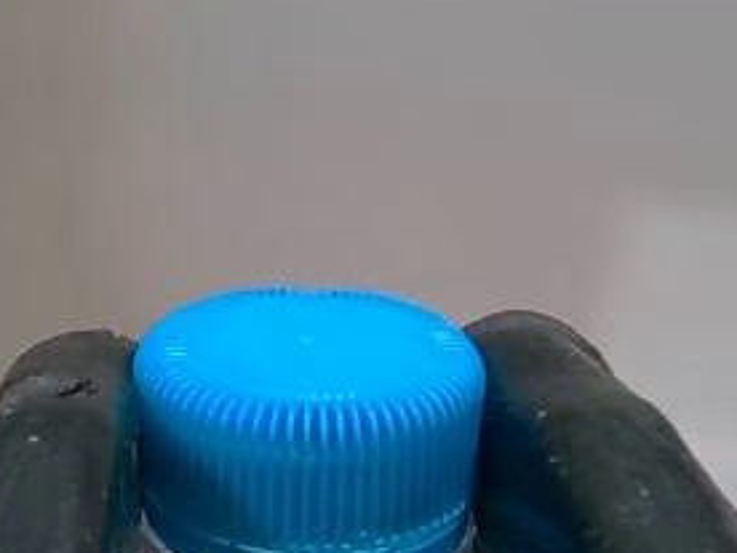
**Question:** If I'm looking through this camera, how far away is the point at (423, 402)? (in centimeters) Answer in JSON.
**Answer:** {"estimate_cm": 8.1}

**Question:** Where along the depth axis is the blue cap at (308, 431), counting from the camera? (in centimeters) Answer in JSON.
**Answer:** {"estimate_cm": 7.7}

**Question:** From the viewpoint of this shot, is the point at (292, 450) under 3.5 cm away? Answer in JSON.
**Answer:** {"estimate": false}

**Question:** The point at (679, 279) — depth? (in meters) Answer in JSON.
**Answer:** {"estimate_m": 0.241}

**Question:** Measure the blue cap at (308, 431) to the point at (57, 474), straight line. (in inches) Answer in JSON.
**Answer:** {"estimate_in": 0.7}

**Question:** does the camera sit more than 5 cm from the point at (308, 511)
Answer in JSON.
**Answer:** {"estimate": true}

